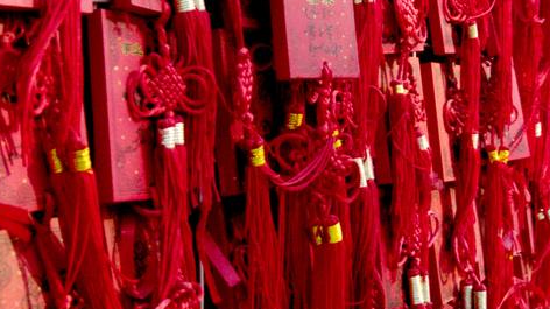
Which one is more in the foreground, pixel (418, 156) or the red silk tassel bundle at pixel (202, 58)? -> The red silk tassel bundle at pixel (202, 58)
Let me know the depth of the red wooden prayer plaque at pixel (112, 107). -> 65.9 cm
Does the gap between the lens and pixel (162, 173) exceed 130 cm? -> Nope
Estimate how far pixel (51, 93) lies from the red silk tassel bundle at pixel (202, 58) in the physical scene. -> 10.8 cm
What's the depth to pixel (51, 93)? -> 63.1 cm
How far away does pixel (118, 220) sit from the point where this was shot? -> 67.2 cm
how far between pixel (418, 156) and the red wooden prayer plaque at pixel (112, 107) -> 30.0 cm
